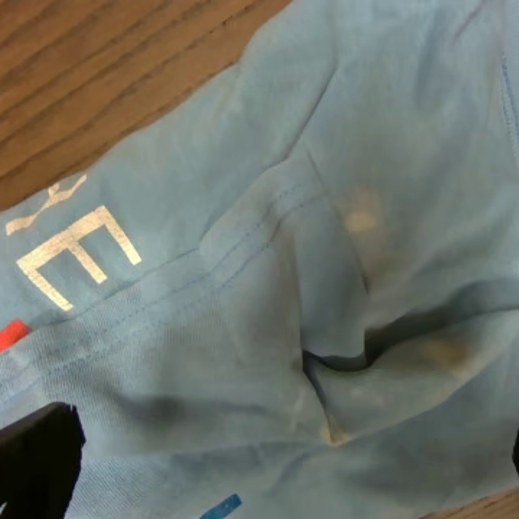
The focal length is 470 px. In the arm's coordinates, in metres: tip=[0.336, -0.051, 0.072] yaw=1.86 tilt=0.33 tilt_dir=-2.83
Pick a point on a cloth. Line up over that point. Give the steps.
Cloth: at (300, 294)
Going straight down, the gripper lands at: (300, 343)
Gap right in the image ≈ 0.000 m
Gap up in the image ≈ 0.017 m
Image right, in the arm's axes = (cos(yaw), sin(yaw)) = (cos(1.86), sin(1.86)) = (-0.285, 0.958)
Image up, in the arm's axes = (-sin(yaw), cos(yaw)) = (-0.958, -0.285)
Move = gap right × image right + gap up × image up = 0.000 × (-0.285, 0.958) + 0.017 × (-0.958, -0.285) = (-0.016, -0.005) m
Goal = tip + move = (0.336, -0.051) + (-0.016, -0.005) = (0.320, -0.056) m
Length of the move = √((-0.016)² + (-0.005)²) = 0.017 m
Already lined up (within 0.02 m)? 0.017 < 0.02, so yes
